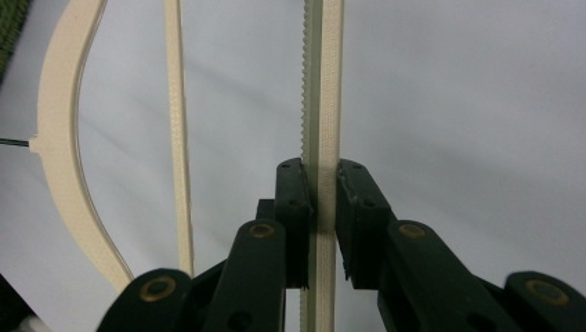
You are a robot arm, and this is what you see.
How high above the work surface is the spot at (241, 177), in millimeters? 0
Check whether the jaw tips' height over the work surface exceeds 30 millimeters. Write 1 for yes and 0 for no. 1
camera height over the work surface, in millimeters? 154
